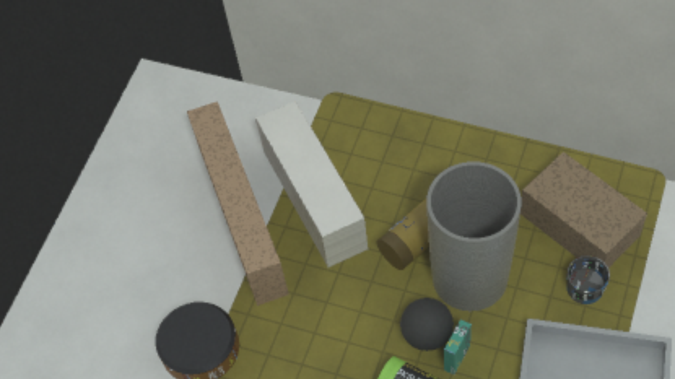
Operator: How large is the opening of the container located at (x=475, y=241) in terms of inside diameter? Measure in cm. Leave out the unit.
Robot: 8.6
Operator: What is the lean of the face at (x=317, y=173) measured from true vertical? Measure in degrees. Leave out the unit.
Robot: 90
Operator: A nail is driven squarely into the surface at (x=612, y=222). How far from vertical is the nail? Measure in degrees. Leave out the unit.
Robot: 0
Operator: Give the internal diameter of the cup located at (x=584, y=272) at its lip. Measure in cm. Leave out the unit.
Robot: 4.3
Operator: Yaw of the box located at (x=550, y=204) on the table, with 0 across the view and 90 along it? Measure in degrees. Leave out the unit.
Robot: 46
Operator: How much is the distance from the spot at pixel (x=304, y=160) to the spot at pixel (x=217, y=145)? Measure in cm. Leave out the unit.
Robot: 10.0
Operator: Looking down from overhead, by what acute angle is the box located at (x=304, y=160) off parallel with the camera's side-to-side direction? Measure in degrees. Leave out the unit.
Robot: 65
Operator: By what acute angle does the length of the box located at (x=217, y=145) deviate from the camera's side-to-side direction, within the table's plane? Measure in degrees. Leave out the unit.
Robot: 70
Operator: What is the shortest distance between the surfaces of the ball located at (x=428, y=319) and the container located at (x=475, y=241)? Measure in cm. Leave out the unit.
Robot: 1.5
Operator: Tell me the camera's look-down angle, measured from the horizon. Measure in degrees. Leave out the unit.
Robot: 57
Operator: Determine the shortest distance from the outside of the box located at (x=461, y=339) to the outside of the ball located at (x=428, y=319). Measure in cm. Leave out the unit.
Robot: 0.6
